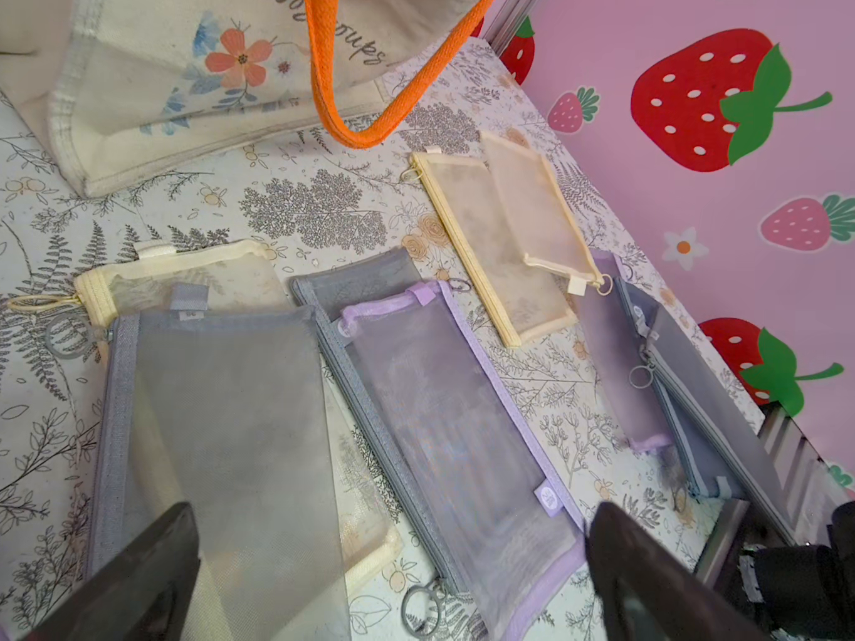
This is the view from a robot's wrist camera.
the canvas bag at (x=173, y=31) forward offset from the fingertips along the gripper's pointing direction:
0.21 meters
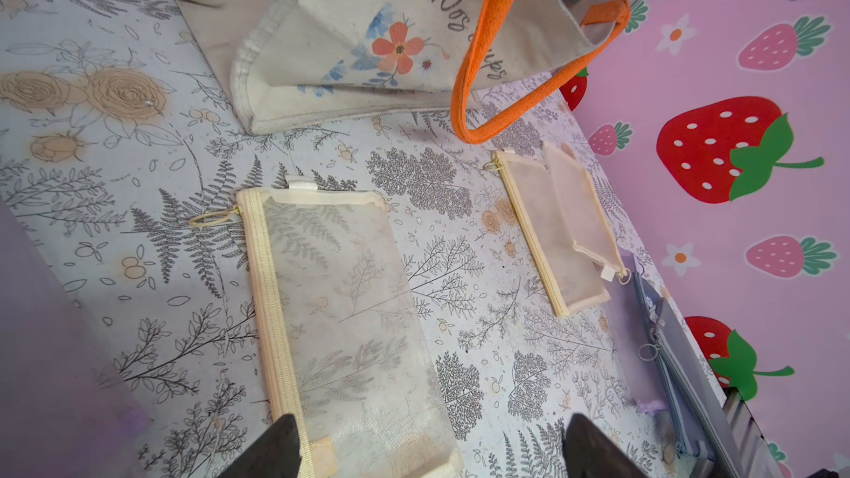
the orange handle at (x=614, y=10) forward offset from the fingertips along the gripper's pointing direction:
0.26 meters
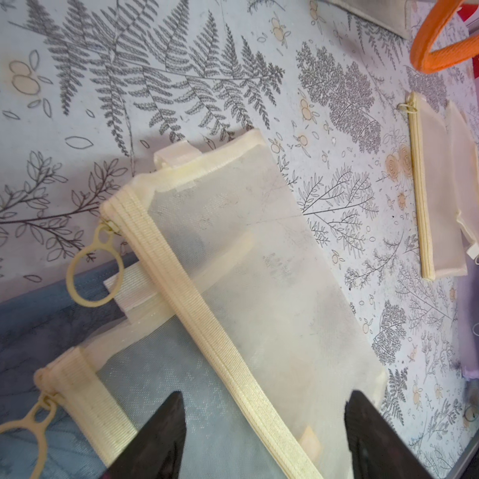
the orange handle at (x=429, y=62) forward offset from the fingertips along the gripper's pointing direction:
0.20 meters
